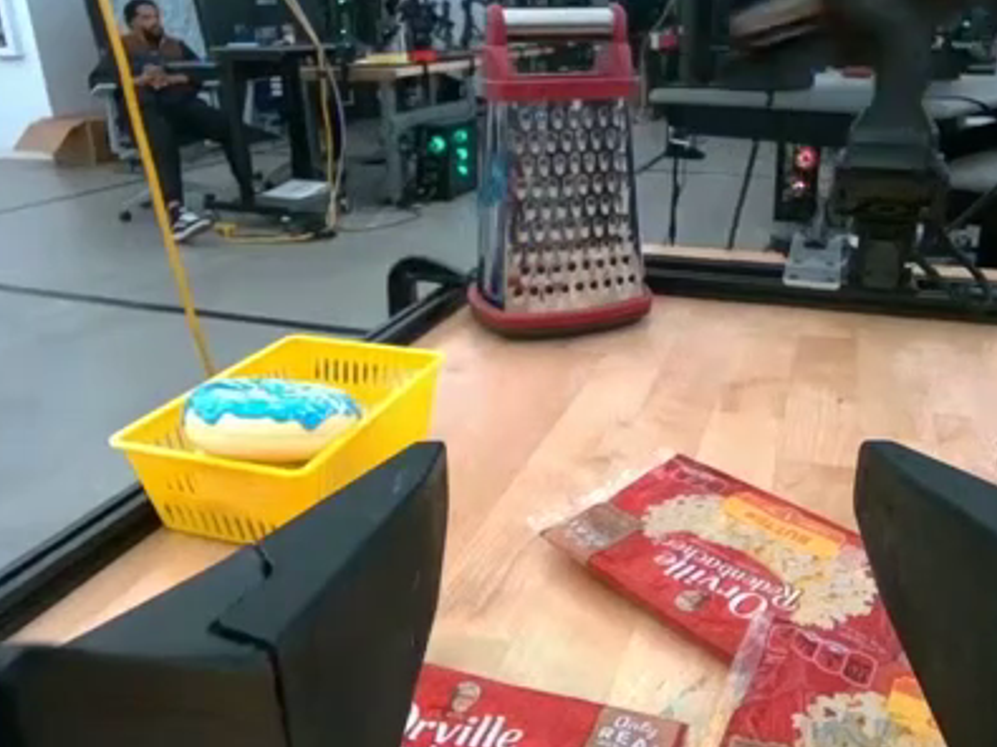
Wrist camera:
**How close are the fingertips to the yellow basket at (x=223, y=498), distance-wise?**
33.4 centimetres.

